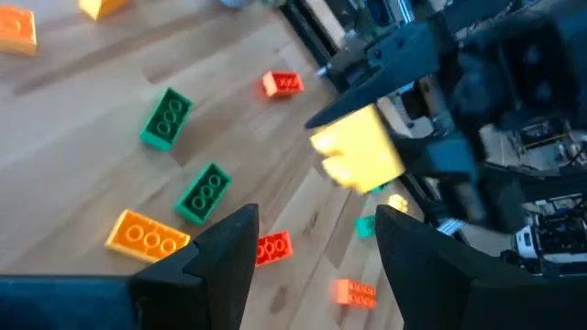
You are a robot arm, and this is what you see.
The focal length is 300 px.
Which object is closer to the gripper's fingertips, the orange-yellow block at column 143, row 238 or the orange-red block at column 273, row 247?
Answer: The orange-yellow block
Is the straight-line distance from the robot's fingertips to the green block at column 196, row 204 at most 0.14 meters?
Answer: No
